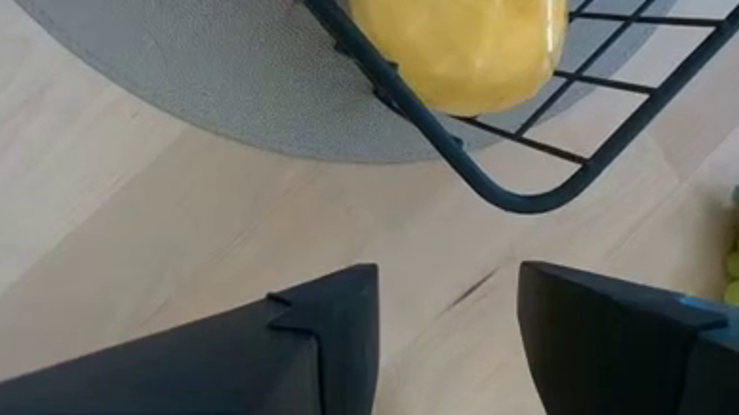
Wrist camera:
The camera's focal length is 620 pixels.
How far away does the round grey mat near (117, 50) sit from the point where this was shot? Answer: ~22.1 centimeters
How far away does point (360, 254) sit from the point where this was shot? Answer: ~26.9 centimeters
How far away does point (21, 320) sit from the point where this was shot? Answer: ~22.8 centimeters
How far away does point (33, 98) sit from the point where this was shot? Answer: ~21.7 centimeters
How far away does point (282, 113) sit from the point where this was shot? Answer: ~24.6 centimeters
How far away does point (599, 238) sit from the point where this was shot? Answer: ~31.3 centimeters
